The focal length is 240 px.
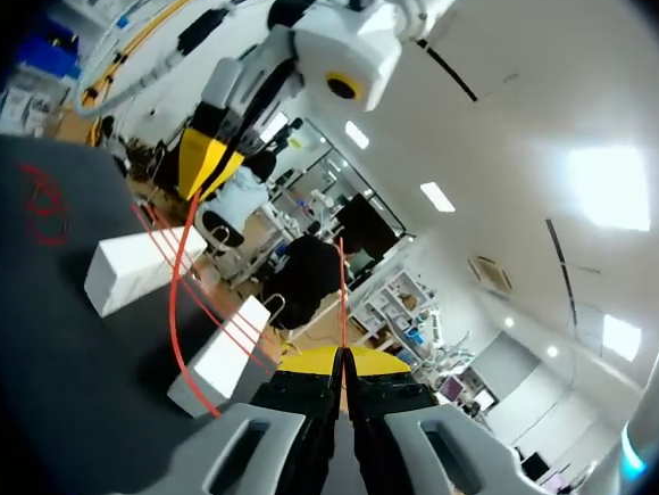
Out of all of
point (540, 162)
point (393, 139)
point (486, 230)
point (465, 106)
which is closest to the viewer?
point (540, 162)

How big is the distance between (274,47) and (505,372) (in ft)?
20.25

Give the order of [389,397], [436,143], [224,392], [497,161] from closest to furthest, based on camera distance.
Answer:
[389,397]
[224,392]
[497,161]
[436,143]

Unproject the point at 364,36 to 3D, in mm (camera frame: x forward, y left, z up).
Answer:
(98, -18, 122)

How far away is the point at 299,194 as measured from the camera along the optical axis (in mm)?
5755

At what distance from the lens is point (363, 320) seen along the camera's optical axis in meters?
4.70

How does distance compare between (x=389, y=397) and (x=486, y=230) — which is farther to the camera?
(x=486, y=230)

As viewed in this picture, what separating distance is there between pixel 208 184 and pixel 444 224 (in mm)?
4617

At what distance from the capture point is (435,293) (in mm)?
4797

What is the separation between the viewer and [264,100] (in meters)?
0.14

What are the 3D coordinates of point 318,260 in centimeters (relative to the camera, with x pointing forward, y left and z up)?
(148.2, 6.7, -7.7)

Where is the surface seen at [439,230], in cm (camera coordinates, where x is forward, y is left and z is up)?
(466.3, -229.8, 35.4)

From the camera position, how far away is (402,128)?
2.89m

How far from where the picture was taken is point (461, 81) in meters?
1.36

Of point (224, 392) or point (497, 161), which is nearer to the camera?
point (224, 392)

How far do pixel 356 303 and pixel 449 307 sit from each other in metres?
2.12

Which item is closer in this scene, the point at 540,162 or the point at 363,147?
the point at 540,162

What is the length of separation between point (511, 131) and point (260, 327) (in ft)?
6.80

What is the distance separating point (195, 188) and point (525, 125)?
6.551 feet

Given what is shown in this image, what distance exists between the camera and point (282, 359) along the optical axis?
74.71 inches

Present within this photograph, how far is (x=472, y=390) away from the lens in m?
4.19

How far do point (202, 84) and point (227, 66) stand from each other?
10.550ft

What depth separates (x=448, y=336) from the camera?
477.9cm
